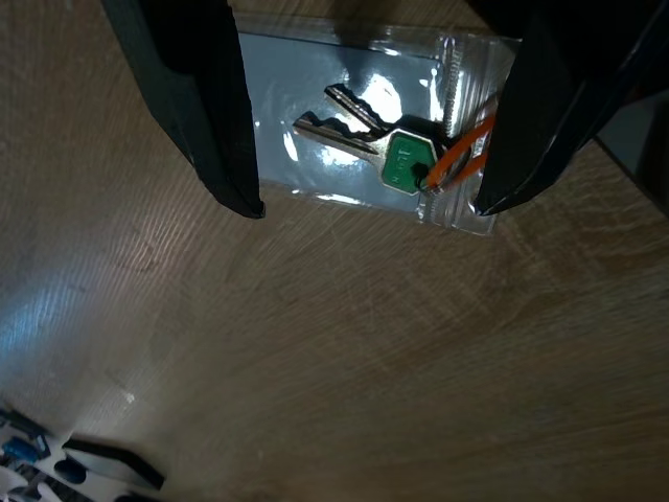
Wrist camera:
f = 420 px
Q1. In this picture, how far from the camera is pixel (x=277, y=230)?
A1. 19.0 centimeters

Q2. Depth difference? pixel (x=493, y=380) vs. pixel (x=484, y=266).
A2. 4.3 centimeters

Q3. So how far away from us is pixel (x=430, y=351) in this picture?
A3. 20.7 centimeters

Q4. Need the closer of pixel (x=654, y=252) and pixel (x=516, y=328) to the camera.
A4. pixel (x=654, y=252)

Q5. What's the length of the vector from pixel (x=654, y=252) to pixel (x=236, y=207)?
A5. 13.1 centimeters

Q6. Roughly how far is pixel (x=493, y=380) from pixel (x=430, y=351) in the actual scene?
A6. 3.3 centimeters

